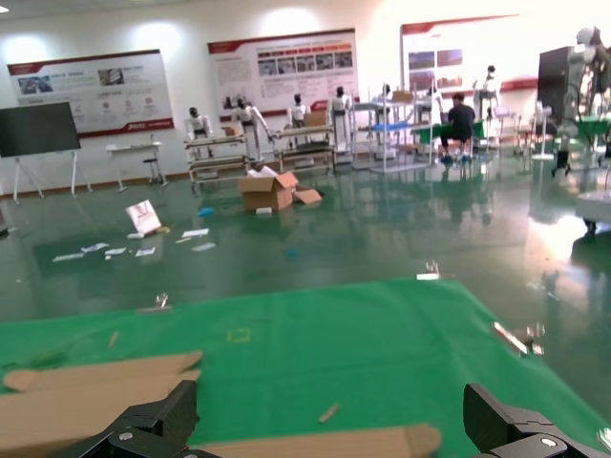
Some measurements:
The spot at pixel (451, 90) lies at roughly 7.15 meters from the camera.
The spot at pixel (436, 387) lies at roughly 0.49 meters from the camera.
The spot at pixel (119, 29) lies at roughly 6.62 meters from the camera.
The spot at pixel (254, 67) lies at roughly 7.02 meters from the camera.
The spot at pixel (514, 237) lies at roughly 3.22 meters from the camera.
